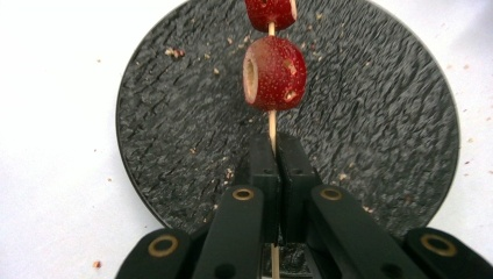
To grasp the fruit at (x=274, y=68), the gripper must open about 25 millimetres.
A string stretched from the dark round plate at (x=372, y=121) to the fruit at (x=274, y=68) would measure 103 millimetres.
